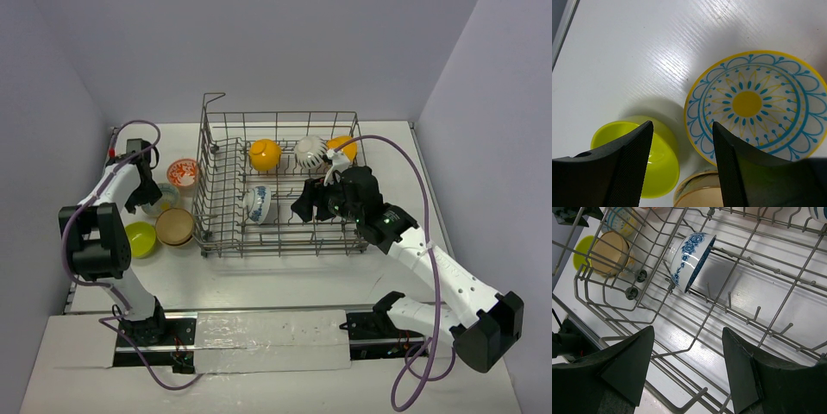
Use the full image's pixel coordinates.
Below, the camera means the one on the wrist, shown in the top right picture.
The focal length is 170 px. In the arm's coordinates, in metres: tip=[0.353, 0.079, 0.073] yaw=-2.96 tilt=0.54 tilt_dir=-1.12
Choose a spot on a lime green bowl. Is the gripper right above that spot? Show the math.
Lime green bowl: at (660, 167)
Where the gripper would land: (684, 117)
Gap right in the image: about -0.042 m
Gap up in the image: about -0.098 m
Image right, in the arm's axes = (cos(yaw), sin(yaw)) = (cos(-2.96), sin(-2.96)) = (-0.984, -0.181)
Image up, in the arm's axes = (-sin(yaw), cos(yaw)) = (0.181, -0.984)
Move = gap right * image right + gap up * image up = -0.042 * (-0.984, -0.181) + (-0.098) * (0.181, -0.984) = (0.024, 0.104) m
Target = tip + move = (0.353, 0.079) + (0.024, 0.104) = (0.377, 0.183) m
Length of the move = sqrt(0.024^2 + 0.104^2) = 0.107 m
Lined up (within 0.02 m)? 0.107 >= 0.02, so no
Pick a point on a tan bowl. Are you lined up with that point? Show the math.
Tan bowl: at (698, 190)
Where the gripper would land: (684, 117)
Gap right in the image: about 0.018 m
Gap up in the image: about -0.069 m
Image right, in the arm's axes = (cos(yaw), sin(yaw)) = (cos(-2.96), sin(-2.96)) = (-0.984, -0.181)
Image up, in the arm's axes = (-sin(yaw), cos(yaw)) = (0.181, -0.984)
Move = gap right * image right + gap up * image up = 0.018 * (-0.984, -0.181) + (-0.069) * (0.181, -0.984) = (-0.030, 0.065) m
Target = tip + move = (0.353, 0.079) + (-0.030, 0.065) = (0.323, 0.144) m
Length of the move = sqrt((-0.030)^2 + 0.065^2) = 0.072 m
Lined up (within 0.02 m)? 0.072 >= 0.02, so no
